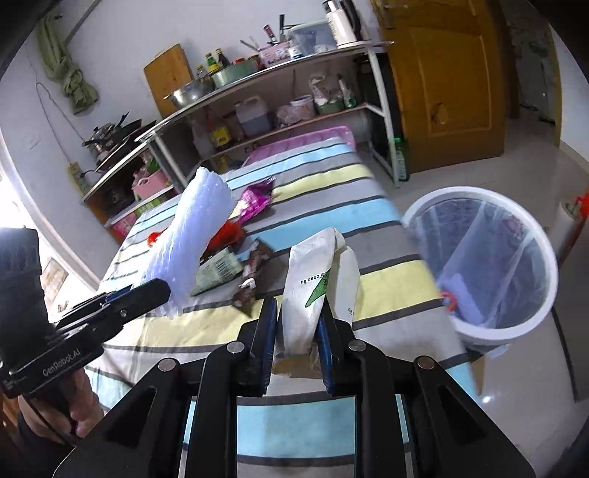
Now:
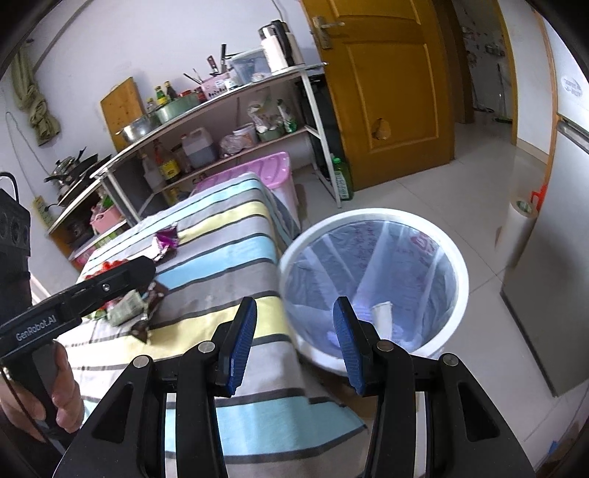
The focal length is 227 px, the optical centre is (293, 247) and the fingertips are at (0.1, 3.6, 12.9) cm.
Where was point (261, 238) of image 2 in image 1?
[385, 201]
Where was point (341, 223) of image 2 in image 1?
[445, 197]
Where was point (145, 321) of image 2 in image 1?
[252, 288]
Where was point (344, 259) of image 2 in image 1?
[441, 234]
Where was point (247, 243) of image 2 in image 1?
[372, 204]
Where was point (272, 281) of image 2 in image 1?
[414, 245]
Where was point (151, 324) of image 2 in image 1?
[257, 293]
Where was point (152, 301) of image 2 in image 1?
[258, 263]
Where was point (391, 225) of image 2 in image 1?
[486, 205]
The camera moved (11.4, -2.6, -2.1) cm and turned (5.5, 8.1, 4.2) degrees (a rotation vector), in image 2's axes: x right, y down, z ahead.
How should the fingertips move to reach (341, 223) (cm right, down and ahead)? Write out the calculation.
In image 1: (445, 197)
Lens distortion: too large to triangulate
Depth by eye ≈ 34.3 cm
Right of the camera = (x - centre x) × depth / focal length = (341 - 293) × 34.3 / 227 = 7.3 cm
Down from the camera = (y - centre y) × depth / focal length = (223 - 247) × 34.3 / 227 = -3.6 cm
From the fingertips = (right, down, depth) - fingertips = (7.3, -3.6, 34.3) - (0.1, 3.6, 12.9) = (7.2, -7.2, 21.4) cm
If I closed now, would that point be between the fingertips? no
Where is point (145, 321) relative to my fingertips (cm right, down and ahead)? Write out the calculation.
In image 1: (252, 288)
Lens distortion: too large to triangulate
Depth by eye ≈ 21.9 cm
Right of the camera ≈ -17.6 cm
Down from the camera ≈ 8.9 cm
From the fingertips = (right, down, depth) - fingertips = (-17.6, 8.9, 21.9) - (0.1, 3.6, 12.9) = (-17.7, 5.3, 9.0) cm
If I closed now, would that point be between the fingertips? no
